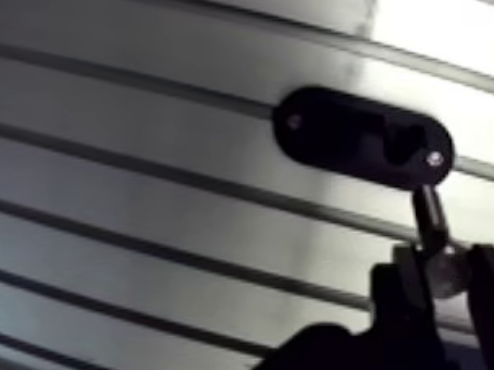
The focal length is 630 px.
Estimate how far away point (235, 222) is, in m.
0.370
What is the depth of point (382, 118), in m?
0.344
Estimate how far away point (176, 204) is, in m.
0.366
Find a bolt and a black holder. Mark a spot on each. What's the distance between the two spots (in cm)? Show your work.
Bolt: pixel (429, 230), depth ≈ 19.2 cm
Black holder: pixel (364, 137), depth ≈ 34.5 cm
Difference across the image ≈ 4.8 cm
Depth difference = 34.5 − 19.2 = 15.3 cm
Straight-line distance = √(difference across the image² + depth difference²) = √(4.8² + 15.3²) = 16.0 cm
